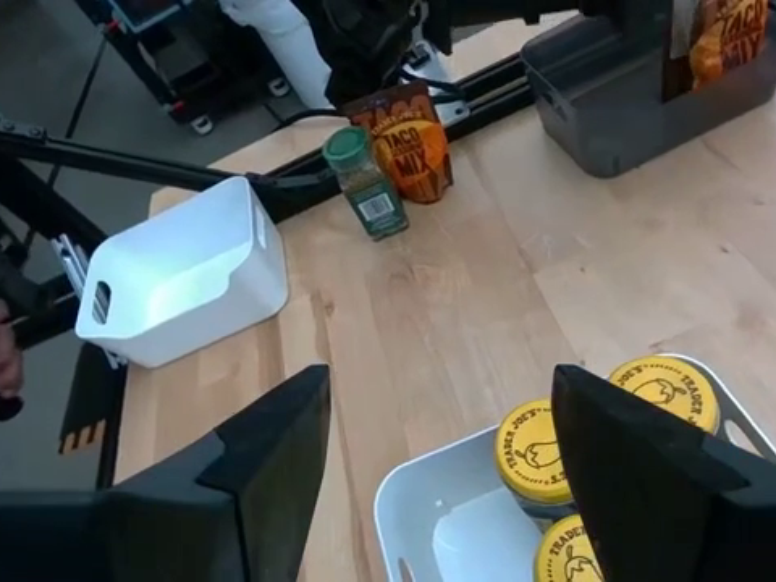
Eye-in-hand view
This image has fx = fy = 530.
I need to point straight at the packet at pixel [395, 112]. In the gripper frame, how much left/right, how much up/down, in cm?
1.0 centimeters to the left, 4.4 centimeters up
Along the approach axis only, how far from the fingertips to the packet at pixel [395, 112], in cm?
Roughly 40.0 centimeters
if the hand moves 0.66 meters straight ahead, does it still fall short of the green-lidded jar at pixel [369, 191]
No
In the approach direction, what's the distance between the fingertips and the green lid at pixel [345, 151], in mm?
Roughly 369 millimeters
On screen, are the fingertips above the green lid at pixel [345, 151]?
No
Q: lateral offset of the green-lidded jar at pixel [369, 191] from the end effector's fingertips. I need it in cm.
3.3 centimeters to the left
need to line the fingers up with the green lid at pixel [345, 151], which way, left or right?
Left
